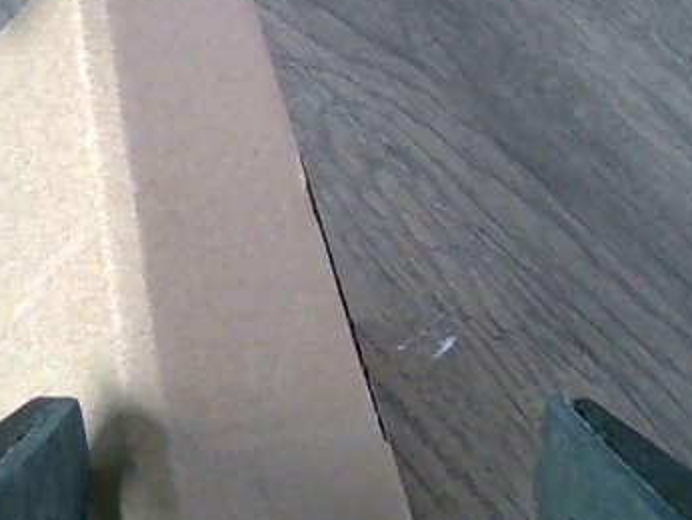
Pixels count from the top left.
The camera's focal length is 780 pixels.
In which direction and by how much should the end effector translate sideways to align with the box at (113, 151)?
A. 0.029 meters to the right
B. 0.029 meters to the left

B

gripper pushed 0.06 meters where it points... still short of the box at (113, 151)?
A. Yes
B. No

B

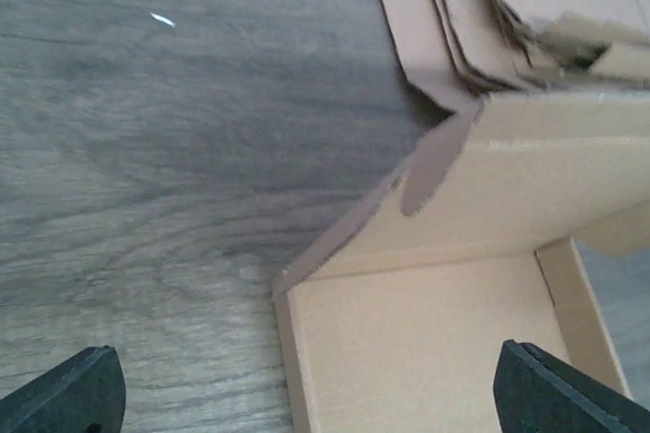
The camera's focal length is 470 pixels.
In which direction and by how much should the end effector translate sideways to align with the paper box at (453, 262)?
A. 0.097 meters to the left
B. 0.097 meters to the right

B

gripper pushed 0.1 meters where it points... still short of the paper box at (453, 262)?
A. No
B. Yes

B

